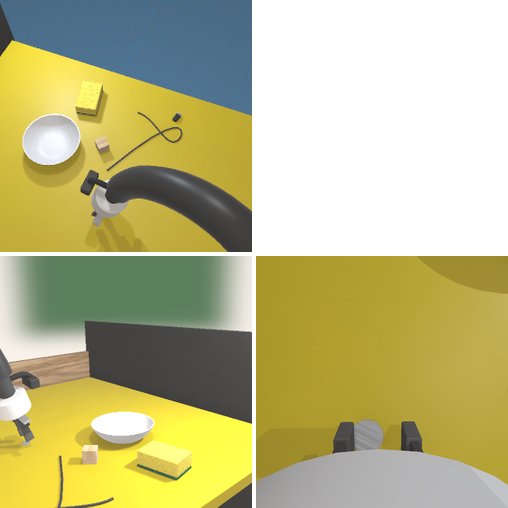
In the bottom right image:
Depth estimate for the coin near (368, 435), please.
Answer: 15.4 centimetres
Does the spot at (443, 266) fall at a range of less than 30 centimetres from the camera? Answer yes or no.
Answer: Yes
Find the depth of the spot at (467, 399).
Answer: 15.3 centimetres
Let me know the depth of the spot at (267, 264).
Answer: 17.8 centimetres
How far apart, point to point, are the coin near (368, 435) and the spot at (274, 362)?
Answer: 9.0 centimetres
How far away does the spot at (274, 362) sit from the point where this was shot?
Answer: 16.8 centimetres
